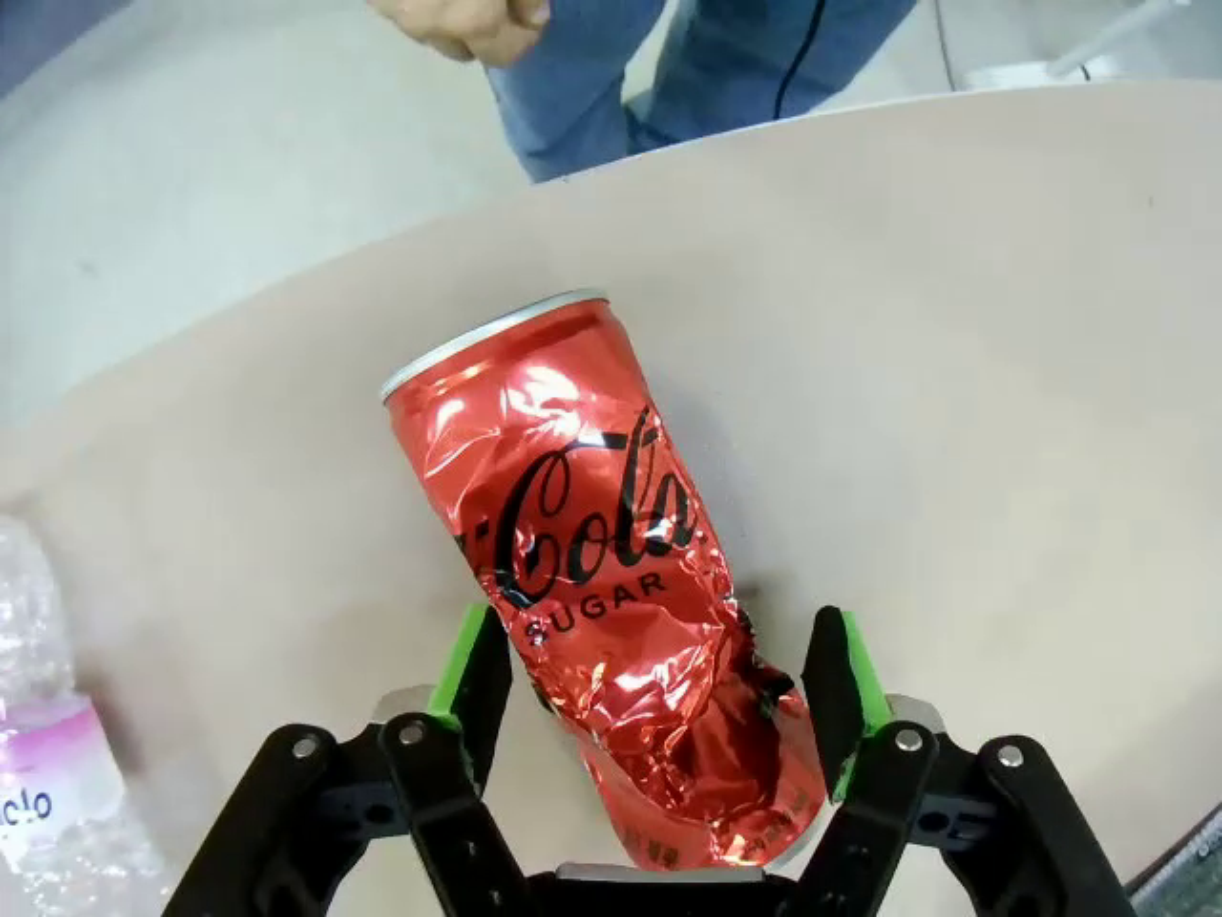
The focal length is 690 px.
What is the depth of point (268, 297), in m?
0.162
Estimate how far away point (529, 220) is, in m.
0.165
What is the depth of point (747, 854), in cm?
12.4
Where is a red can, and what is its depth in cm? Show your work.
Location: (537, 444)
Edges: (515, 648), (718, 546)
Size in the image = √((718 - 515)² + (648 - 546)²) = 227 px
True size ≈ 4.3 cm
Distance from the camera = focal length · true size / size in the image = 690 · 4.3 / 227 = 13.1 cm
